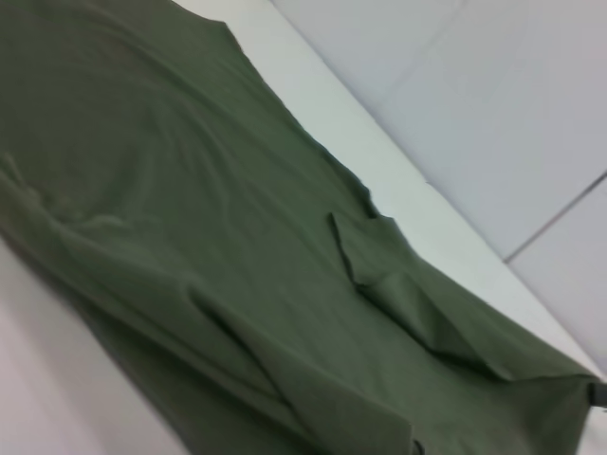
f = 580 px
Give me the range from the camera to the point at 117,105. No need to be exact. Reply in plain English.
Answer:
Roughly 0.47 meters.
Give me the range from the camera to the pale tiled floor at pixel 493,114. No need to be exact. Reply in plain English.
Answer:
Roughly 0.95 meters.
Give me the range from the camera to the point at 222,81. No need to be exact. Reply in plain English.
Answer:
Roughly 0.66 meters.
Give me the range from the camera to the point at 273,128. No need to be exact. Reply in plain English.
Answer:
Roughly 0.65 meters.
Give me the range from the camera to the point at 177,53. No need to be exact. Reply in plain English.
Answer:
Roughly 0.63 meters.
